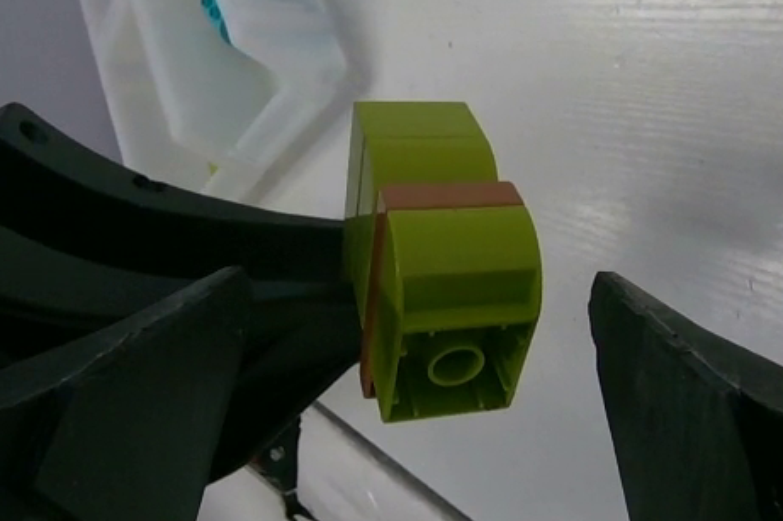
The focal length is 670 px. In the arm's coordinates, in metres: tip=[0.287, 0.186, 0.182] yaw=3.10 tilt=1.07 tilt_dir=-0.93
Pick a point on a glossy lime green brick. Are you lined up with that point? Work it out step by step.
Glossy lime green brick: pixel (459, 280)
Where the gripper would land, going straight down: (754, 214)
Offset right in the image ~ 0.017 m (measured in the arm's xy plane; from this camera angle, the point appears left of the landing spot)
Offset up in the image ~ 0.004 m
Image right, in the arm's axes = (cos(yaw), sin(yaw)) = (cos(3.10), sin(3.10)) = (-0.999, 0.042)
Image up, in the arm's axes = (-sin(yaw), cos(yaw)) = (-0.042, -0.999)
Move = offset right * image right + offset up * image up = 0.017 * (-0.999, 0.042) + 0.004 * (-0.042, -0.999) = (-0.017, -0.003) m
Target = tip + move = (0.287, 0.186) + (-0.017, -0.003) = (0.270, 0.183) m
Length of the move = sqrt((-0.017)**2 + (-0.003)**2) = 0.017 m
Lined up (within 0.02 m)? 0.017 < 0.02, so yes
